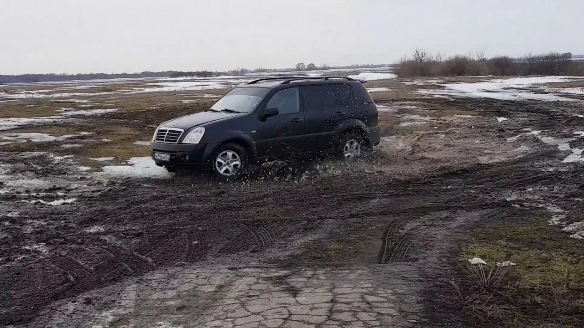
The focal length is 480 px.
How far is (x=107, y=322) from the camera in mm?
3822

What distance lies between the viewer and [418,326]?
3.60m

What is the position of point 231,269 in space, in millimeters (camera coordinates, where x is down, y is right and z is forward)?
(1065, -611, 4848)

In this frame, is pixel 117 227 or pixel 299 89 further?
pixel 299 89

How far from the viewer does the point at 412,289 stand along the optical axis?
425cm

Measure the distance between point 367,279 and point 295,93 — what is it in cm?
576

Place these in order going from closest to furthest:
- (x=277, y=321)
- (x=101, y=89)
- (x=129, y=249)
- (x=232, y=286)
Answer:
(x=277, y=321)
(x=232, y=286)
(x=129, y=249)
(x=101, y=89)

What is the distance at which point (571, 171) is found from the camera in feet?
28.5

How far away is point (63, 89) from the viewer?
56.7m

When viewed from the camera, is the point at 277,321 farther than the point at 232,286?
No

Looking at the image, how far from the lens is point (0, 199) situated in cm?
773

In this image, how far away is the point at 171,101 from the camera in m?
29.2

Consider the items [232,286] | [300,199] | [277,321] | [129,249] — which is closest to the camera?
[277,321]

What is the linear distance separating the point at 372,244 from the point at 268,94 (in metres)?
4.66

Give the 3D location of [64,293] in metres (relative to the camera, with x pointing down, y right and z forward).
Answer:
(1.18, -2.07, 4.39)

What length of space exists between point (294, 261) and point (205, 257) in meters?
0.98

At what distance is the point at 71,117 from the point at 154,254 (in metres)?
18.1

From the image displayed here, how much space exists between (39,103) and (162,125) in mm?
24769

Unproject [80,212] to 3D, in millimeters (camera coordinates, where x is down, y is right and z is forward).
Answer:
(696, -3058, 6984)

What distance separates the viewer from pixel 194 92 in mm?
39531

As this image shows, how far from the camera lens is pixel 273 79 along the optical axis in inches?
406

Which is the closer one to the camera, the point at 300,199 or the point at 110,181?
the point at 300,199

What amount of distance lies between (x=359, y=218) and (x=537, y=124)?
11.0 m
